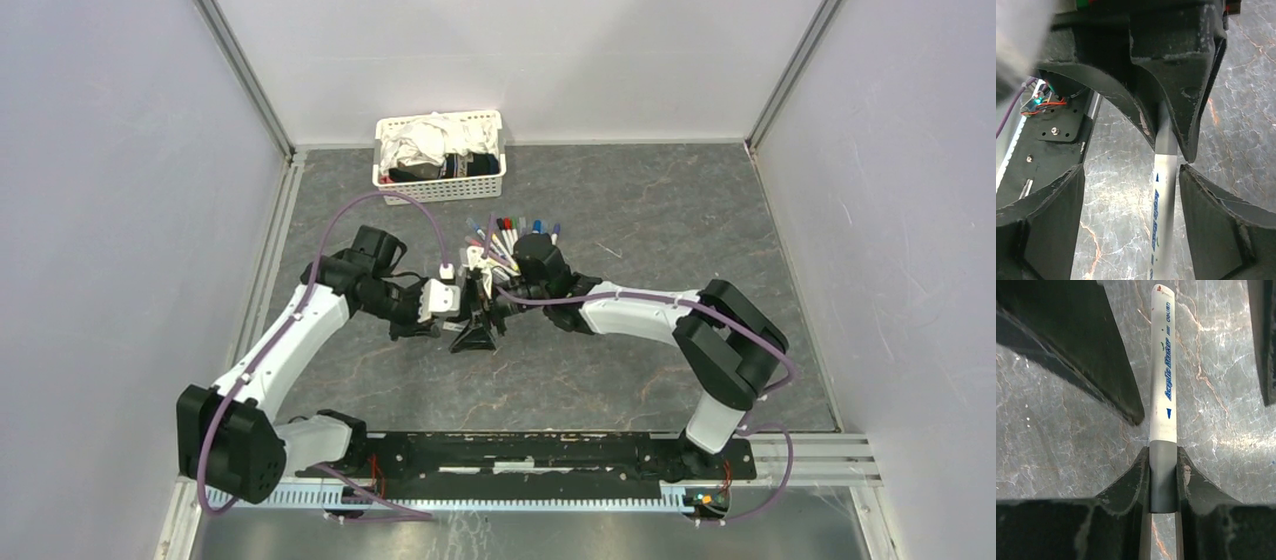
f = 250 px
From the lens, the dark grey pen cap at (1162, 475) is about 4.1 inches away.
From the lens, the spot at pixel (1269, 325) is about 2.4 inches away.
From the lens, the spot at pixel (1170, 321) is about 5.1 inches away.
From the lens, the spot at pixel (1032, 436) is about 11.1 inches away.
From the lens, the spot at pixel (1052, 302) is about 3.1 inches away.
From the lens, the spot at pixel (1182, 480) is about 3.7 inches away.
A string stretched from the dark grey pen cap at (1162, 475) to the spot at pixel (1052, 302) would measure 2.9 inches.
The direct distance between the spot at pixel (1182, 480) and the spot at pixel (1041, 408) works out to 8.6 inches.
